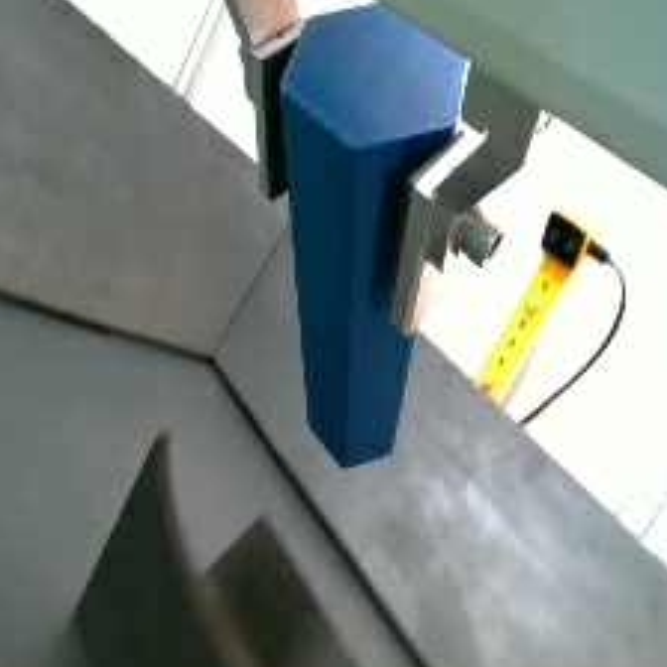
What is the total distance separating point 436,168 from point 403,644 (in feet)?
1.05

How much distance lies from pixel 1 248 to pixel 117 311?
97mm

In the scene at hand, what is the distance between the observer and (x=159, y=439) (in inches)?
7.46

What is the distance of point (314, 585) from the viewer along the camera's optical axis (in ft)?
1.10

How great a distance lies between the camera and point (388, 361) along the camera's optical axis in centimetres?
17.2

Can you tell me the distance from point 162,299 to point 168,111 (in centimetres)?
15.0

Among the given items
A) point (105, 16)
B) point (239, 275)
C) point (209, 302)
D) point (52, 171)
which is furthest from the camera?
point (105, 16)

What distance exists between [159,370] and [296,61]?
333 millimetres

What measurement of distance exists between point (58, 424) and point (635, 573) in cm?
43.9

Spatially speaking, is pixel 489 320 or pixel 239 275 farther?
pixel 489 320

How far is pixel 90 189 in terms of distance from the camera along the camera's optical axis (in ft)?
1.27

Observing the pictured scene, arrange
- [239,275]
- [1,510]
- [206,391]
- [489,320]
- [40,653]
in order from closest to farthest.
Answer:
[40,653] < [1,510] < [206,391] < [239,275] < [489,320]

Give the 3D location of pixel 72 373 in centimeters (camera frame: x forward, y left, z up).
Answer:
(32.2, 18.5, -2.1)

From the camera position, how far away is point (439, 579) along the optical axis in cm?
37.2

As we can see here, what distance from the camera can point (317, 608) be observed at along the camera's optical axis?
250 millimetres

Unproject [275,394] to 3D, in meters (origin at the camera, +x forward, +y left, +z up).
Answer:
(0.468, 0.059, -0.046)

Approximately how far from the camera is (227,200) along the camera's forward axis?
1.752 feet

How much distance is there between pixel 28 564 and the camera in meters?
0.20

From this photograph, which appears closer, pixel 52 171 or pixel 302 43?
pixel 302 43

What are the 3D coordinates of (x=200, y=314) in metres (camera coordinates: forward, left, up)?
(0.484, 0.139, 0.015)

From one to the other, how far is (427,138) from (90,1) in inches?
38.31

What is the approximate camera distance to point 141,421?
0.34 meters
